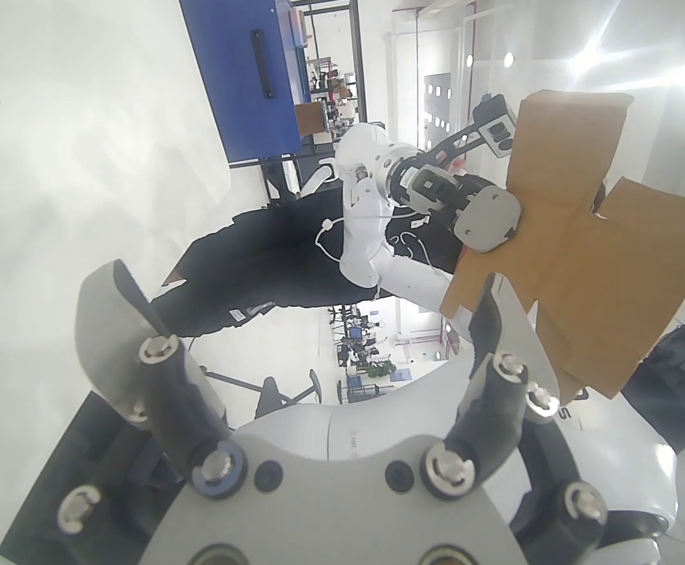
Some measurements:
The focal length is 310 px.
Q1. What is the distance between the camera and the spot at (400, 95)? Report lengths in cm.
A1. About 667.6cm.

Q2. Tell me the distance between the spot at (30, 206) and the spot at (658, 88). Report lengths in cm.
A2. About 514.9cm.

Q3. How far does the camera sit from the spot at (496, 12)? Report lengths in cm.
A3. About 513.0cm.

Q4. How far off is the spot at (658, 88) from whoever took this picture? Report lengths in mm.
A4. About 3041mm.

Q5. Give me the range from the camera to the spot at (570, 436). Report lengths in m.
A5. About 0.347m.

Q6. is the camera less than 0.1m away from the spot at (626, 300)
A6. Nope.

